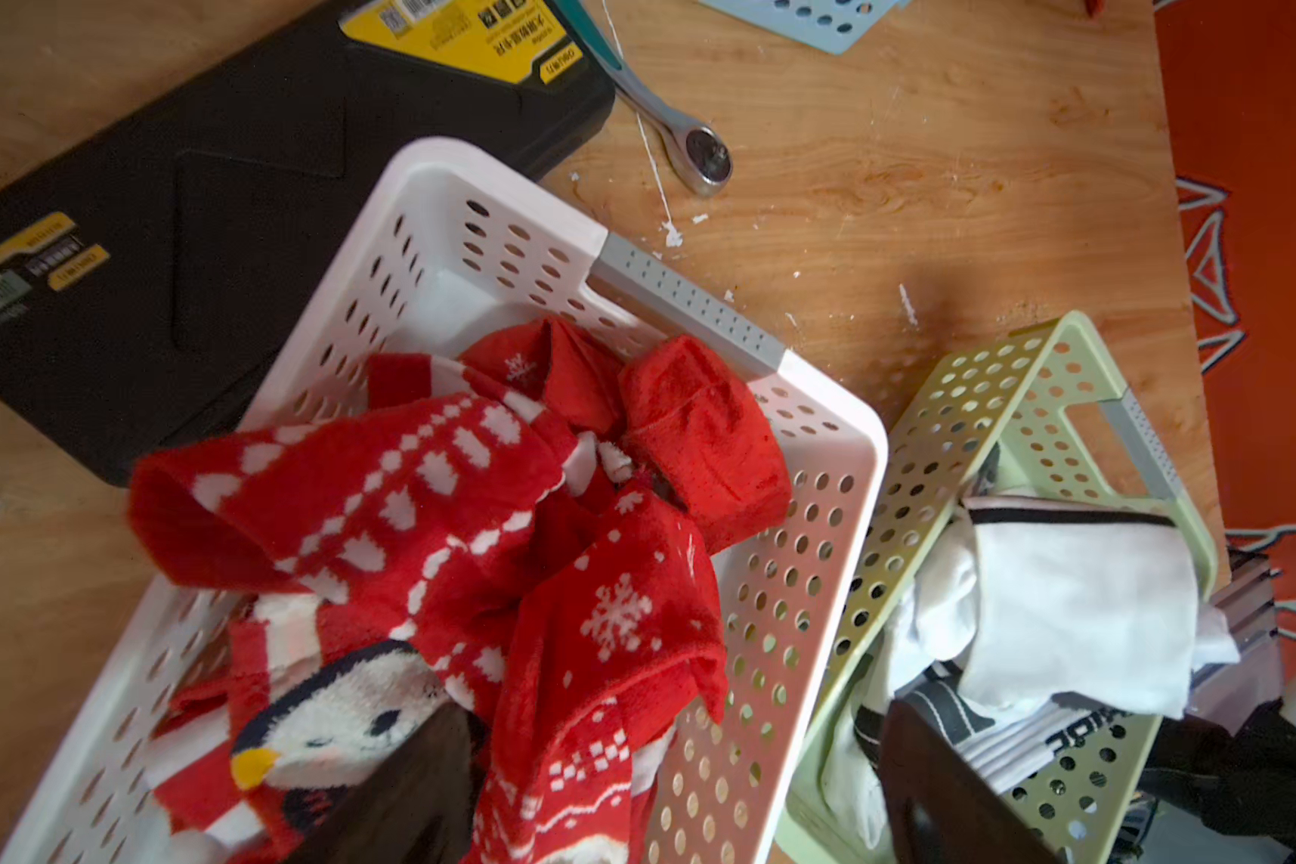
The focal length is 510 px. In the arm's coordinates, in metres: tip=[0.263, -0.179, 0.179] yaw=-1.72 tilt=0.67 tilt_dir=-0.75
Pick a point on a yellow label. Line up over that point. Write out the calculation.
Yellow label: pixel (95, 253)
Spot straight below the gripper: (587, 634)
Gap right in the picture ≈ -0.147 m
Gap up in the picture ≈ 0.112 m
Picture right, in the arm's axes = (cos(yaw), sin(yaw)) = (cos(-1.72), sin(-1.72)) = (-0.149, -0.989)
Picture up, in the arm's axes = (-sin(yaw), cos(yaw)) = (0.989, -0.149)
Move = gap right × picture right + gap up × picture up = -0.147 × (-0.149, -0.989) + 0.112 × (0.989, -0.149) = (0.133, 0.129) m
Goal = tip + move = (0.263, -0.179) + (0.133, 0.129) = (0.396, -0.050) m
Distance to move = √(0.133² + 0.129²) = 0.185 m
Lined up before the move (within 0.02 m)? 0.185 ≥ 0.02, so no
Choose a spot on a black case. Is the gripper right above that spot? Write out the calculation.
Black case: pixel (221, 187)
Spot straight below the gripper: (587, 634)
Gap right in the picture ≈ -0.116 m
Gap up in the picture ≈ 0.139 m
Picture right, in the arm's axes = (cos(yaw), sin(yaw)) = (cos(-1.72), sin(-1.72)) = (-0.149, -0.989)
Picture up, in the arm's axes = (-sin(yaw), cos(yaw)) = (0.989, -0.149)
Move = gap right × picture right + gap up × picture up = -0.116 × (-0.149, -0.989) + 0.139 × (0.989, -0.149) = (0.155, 0.094) m
Goal = tip + move = (0.263, -0.179) + (0.155, 0.094) = (0.418, -0.085) m
Distance to move = √(0.155² + 0.094²) = 0.181 m
Lined up (within 0.02 m)? 0.181 ≥ 0.02, so no
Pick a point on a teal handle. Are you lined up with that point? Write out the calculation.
Teal handle: pixel (598, 48)
Spot straight below the gripper: (587, 634)
Gap right in the picture ≈ 0.024 m
Gap up in the picture ≈ 0.241 m
Picture right, in the arm's axes = (cos(yaw), sin(yaw)) = (cos(-1.72), sin(-1.72)) = (-0.149, -0.989)
Picture up, in the arm's axes = (-sin(yaw), cos(yaw)) = (0.989, -0.149)
Move = gap right × picture right + gap up × picture up = 0.024 × (-0.149, -0.989) + 0.241 × (0.989, -0.149) = (0.235, -0.060) m
Goal = tip + move = (0.263, -0.179) + (0.235, -0.060) = (0.498, -0.239) m
Distance to move = √(0.235² + (-0.060)²) = 0.243 m
Lined up (within 0.02 m)? 0.243 ≥ 0.02, so no
